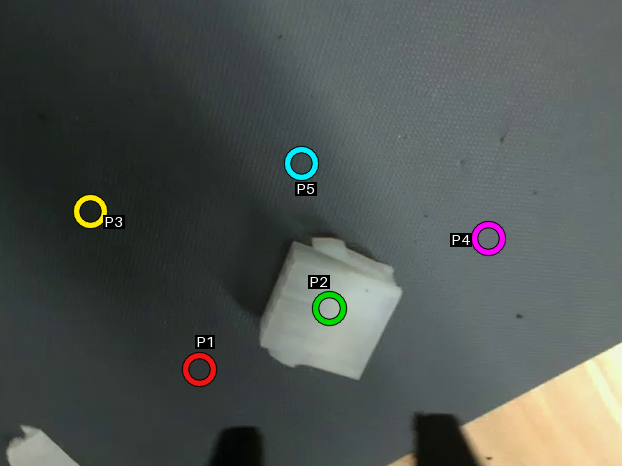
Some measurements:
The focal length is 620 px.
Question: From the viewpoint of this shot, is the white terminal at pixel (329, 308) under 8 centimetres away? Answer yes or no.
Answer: No

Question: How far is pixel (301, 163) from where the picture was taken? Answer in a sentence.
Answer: It's 13.4 centimetres away.

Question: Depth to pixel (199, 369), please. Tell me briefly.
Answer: Looks like 15.4 centimetres.

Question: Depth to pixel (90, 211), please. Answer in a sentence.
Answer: The depth is 13.4 centimetres.

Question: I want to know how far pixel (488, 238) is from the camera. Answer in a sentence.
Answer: Its depth is about 14.6 centimetres.

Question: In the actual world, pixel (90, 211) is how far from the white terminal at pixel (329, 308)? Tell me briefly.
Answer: 5.6 centimetres

